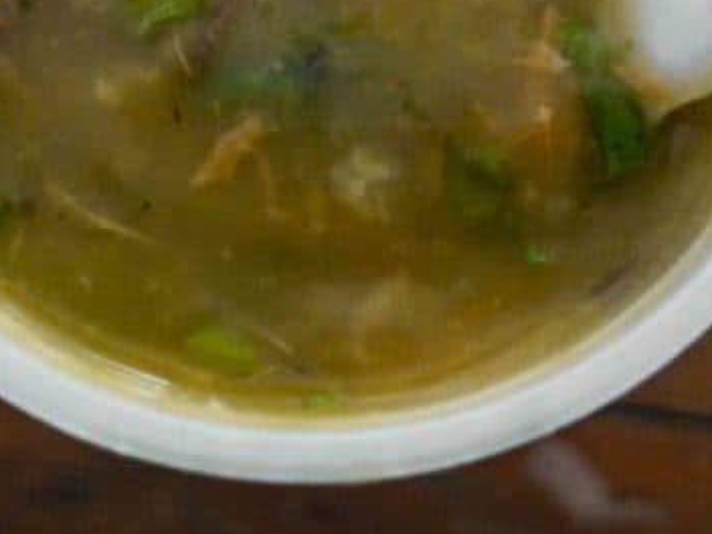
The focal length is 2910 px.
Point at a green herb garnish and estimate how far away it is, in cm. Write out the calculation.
Position in the image: (607, 104)
Edge pixels: (573, 23), (636, 170)
Size in the image = √((636 − 573)² + (170 − 23)²) = 160 px
Physical size ≈ 1.6 cm
Depth = focal length × physical size / size in the image = 2910 × 1.6 / 160 = 29.1 cm
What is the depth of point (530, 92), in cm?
28.5
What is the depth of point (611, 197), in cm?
29.1
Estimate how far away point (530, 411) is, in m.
0.279
